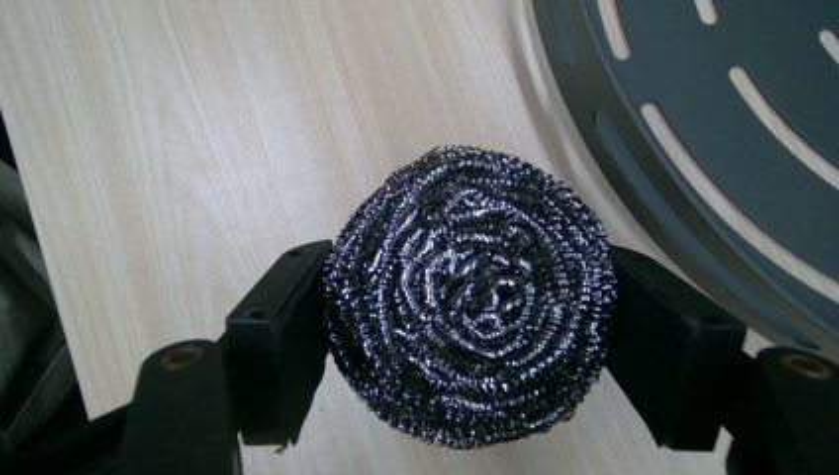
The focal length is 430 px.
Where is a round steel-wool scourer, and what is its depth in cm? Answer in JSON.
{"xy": [473, 287], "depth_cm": 6.6}
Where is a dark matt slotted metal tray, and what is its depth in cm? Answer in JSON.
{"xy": [760, 38], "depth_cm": 18.1}
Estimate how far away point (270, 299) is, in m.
0.070
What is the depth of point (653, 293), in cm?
7.1
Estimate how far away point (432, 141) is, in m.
0.183
